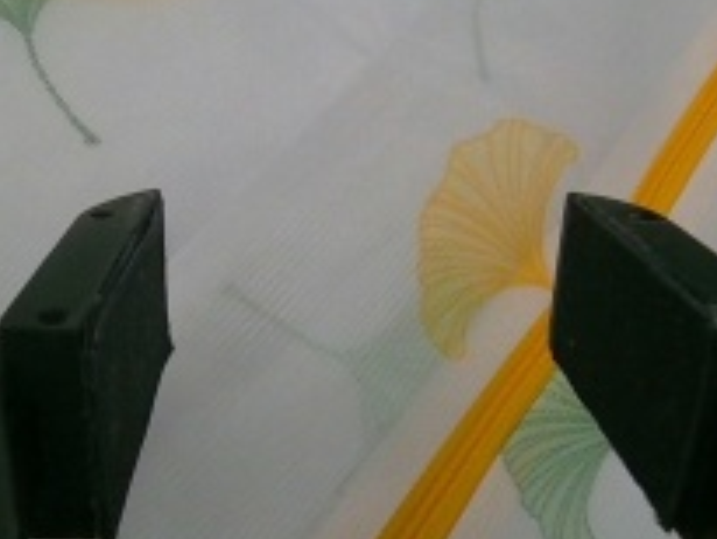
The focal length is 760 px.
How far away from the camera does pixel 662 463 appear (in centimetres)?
8.4

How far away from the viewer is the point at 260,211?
0.16 metres

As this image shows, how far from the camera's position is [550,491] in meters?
0.16

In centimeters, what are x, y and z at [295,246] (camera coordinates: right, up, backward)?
(-1.3, 0.5, -15.8)

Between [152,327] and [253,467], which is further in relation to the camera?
[253,467]

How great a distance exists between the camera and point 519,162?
0.594 feet

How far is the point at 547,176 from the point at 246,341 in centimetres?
8.2

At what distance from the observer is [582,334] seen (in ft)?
0.33

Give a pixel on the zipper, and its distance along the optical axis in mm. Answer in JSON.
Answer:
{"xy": [522, 379], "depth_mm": 167}

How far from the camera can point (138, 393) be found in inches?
3.51

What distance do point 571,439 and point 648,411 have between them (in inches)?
3.31

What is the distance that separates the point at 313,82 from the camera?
0.17m

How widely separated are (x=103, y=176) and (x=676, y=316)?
0.11 meters

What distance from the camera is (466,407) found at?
161 millimetres

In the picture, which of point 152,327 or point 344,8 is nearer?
point 152,327

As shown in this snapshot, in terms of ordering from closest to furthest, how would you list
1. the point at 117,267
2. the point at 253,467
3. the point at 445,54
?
the point at 117,267
the point at 253,467
the point at 445,54

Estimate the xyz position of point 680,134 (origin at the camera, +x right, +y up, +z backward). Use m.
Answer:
(0.081, 0.034, -0.199)

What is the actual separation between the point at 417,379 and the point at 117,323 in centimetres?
9.0
